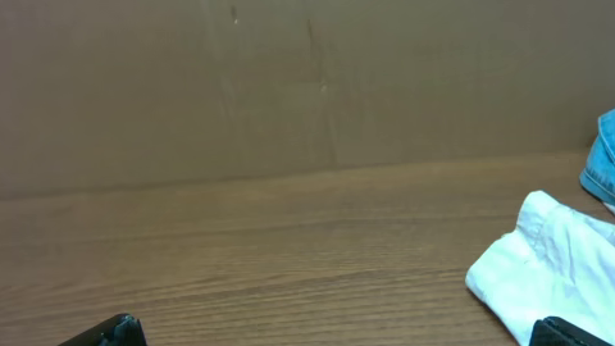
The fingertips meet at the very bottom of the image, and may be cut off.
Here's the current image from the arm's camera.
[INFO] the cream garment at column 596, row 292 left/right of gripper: Right
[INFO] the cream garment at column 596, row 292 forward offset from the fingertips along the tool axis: 6.7 in
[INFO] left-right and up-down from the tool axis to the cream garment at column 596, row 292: 7.4 in right, then 4.9 in down
